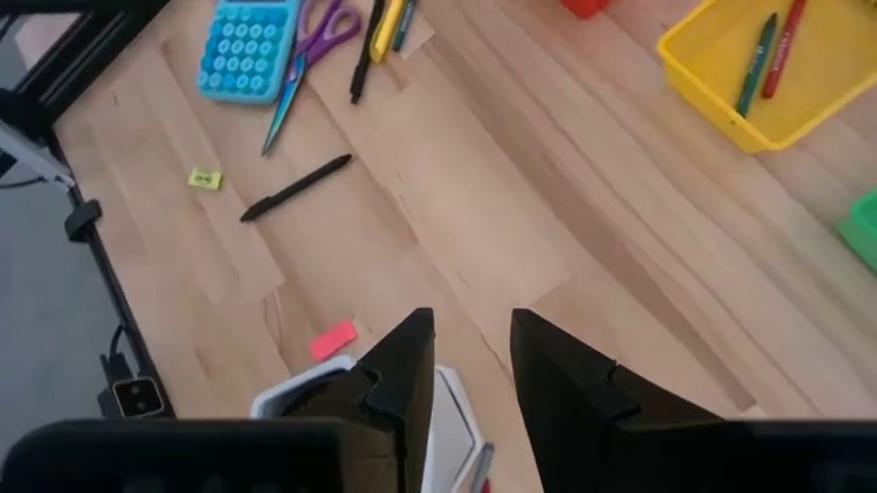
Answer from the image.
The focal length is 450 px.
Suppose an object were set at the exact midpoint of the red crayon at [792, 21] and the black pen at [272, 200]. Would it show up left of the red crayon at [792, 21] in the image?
yes

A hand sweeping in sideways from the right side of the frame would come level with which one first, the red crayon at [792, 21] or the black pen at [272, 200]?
the red crayon

